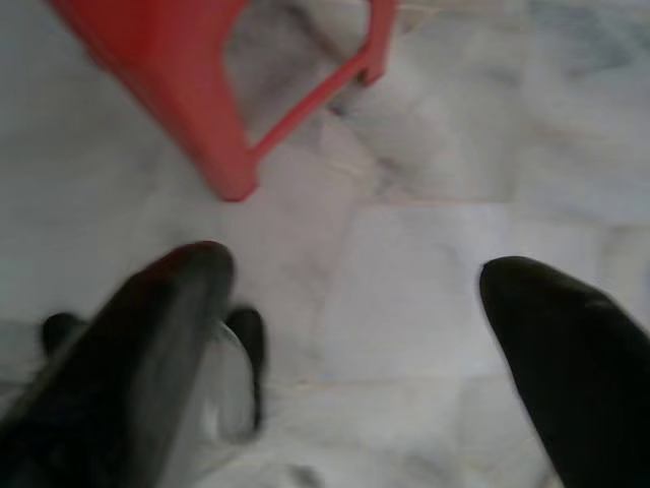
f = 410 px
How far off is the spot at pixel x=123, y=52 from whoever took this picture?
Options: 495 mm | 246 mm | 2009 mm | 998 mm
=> 246 mm
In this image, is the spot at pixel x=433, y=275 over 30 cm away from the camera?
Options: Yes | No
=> Yes
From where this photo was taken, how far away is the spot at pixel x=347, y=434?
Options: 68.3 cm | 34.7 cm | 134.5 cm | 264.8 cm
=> 68.3 cm
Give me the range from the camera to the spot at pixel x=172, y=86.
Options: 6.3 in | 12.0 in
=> 12.0 in
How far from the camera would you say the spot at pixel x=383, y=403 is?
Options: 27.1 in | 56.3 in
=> 27.1 in
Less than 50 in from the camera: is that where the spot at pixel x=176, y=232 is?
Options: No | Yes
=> Yes
